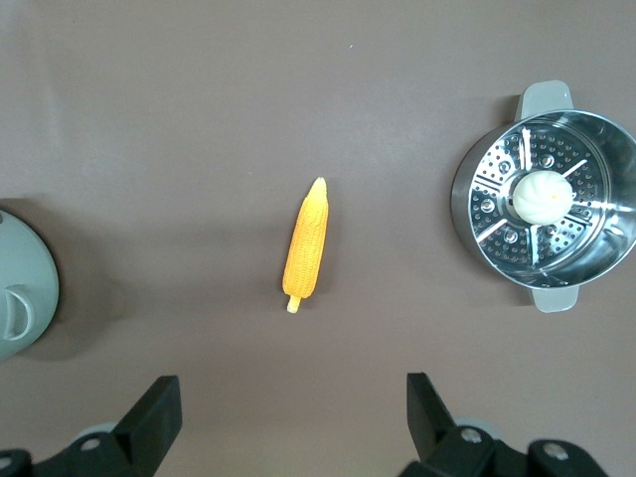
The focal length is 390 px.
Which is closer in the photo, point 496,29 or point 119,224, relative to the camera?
point 496,29

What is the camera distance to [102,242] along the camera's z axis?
0.61 meters

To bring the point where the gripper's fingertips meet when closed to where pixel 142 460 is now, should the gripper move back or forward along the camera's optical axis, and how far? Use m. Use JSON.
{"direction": "back", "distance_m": 0.046}

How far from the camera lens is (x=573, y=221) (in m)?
0.57

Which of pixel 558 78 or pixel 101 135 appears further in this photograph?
pixel 101 135

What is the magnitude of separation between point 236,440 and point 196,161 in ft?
1.57

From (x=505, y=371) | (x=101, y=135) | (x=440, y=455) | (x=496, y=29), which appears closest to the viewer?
(x=440, y=455)

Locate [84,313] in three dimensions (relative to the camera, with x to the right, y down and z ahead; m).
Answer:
(-0.393, 0.123, 0.636)

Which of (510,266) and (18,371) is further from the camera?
(18,371)

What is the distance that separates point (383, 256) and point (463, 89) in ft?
0.89

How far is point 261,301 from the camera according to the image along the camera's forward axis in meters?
0.62

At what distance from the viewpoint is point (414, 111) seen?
1.845ft

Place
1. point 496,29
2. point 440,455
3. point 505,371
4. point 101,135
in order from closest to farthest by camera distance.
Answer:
point 440,455
point 496,29
point 101,135
point 505,371

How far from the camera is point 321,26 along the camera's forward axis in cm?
54.7

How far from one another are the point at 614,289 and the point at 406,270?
0.33m

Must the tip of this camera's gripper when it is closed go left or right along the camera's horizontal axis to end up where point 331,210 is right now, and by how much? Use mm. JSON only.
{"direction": "right", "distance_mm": 28}

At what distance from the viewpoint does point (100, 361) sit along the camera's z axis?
649 millimetres

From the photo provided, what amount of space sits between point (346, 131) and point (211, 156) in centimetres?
20.8

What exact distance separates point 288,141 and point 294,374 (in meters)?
0.38

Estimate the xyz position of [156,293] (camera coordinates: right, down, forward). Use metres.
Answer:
(-0.268, 0.088, 0.626)

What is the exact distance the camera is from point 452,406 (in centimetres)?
64.0

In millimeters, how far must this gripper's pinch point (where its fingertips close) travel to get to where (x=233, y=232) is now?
464

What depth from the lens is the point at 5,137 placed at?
590mm

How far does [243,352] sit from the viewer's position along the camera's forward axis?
0.64m

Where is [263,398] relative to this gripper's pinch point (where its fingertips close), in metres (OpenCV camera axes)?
(-0.085, 0.210, 0.487)

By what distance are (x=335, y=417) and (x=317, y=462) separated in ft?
0.31

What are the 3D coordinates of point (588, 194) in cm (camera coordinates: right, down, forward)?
(39.3, -6.7, 55.7)
